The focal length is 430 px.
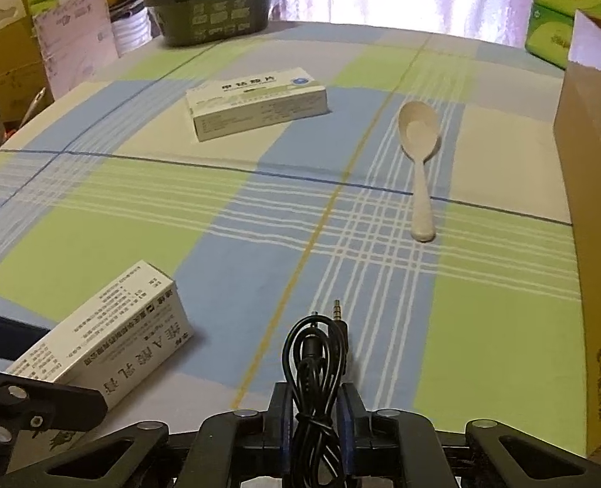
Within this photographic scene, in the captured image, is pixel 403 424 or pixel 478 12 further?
pixel 478 12

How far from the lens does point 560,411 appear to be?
0.542 feet

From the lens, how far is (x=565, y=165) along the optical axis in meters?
0.303

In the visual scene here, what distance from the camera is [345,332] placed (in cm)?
17.4

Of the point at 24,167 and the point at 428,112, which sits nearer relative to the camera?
the point at 428,112

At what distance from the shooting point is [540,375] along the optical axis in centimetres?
18.1

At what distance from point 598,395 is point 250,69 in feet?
1.566

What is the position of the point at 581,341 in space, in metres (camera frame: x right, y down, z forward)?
(0.147, 0.048, 0.193)

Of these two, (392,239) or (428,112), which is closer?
(392,239)

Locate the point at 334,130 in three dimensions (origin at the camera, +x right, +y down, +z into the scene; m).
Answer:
(0.029, -0.097, 0.367)

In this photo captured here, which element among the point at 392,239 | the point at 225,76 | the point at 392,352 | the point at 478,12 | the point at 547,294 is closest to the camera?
the point at 392,352

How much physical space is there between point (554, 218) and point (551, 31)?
0.409 m

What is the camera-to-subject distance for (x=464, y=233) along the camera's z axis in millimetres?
260

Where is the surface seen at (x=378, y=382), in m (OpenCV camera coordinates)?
(0.035, 0.061, 0.186)

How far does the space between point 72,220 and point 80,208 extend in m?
0.014

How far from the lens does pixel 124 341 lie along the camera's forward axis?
0.175 metres

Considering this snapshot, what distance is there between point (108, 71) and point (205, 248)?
0.447m

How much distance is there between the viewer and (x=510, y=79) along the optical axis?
463 mm

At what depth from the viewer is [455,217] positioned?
27.2 centimetres

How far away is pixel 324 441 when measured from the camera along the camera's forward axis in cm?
12.3

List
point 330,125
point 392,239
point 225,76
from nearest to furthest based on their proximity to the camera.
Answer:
point 392,239 < point 330,125 < point 225,76

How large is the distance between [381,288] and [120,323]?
13.3 centimetres

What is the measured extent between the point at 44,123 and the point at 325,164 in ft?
1.187
